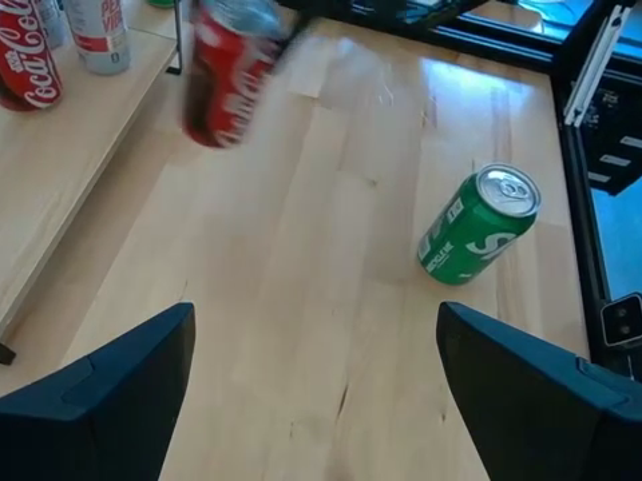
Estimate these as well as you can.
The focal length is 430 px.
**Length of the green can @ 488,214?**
0.124 m.

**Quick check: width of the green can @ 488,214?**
0.063 m.

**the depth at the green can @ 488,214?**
0.346 m.

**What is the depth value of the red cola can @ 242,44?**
0.296 m.

